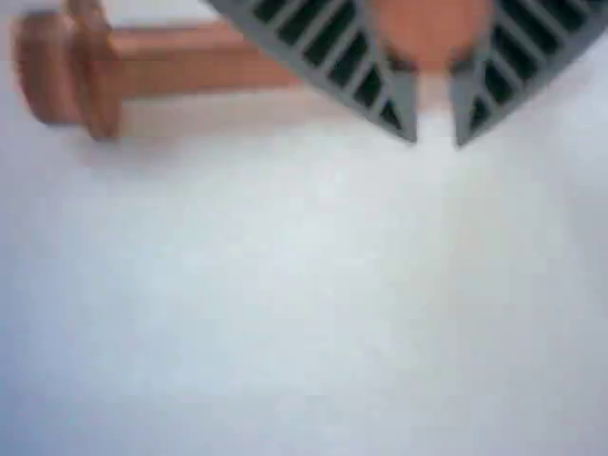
<question>What is the true 3D distance from pixel column 264, row 124 to pixel column 47, row 155? (Unit: inches) Roughly is fine. Reply in plain English.</question>
<answer>About 3 inches apart.</answer>
<question>What's the z-distance of pixel column 93, row 195 from the camera? (Unit: inches) Roughly is fine. Reply in plain English.</question>
<answer>7 inches or so.</answer>
<question>Camera distance of pixel column 244, row 129? (Unit: inches) Roughly is fine. Reply in plain English.</question>
<answer>That's 6 inches.</answer>
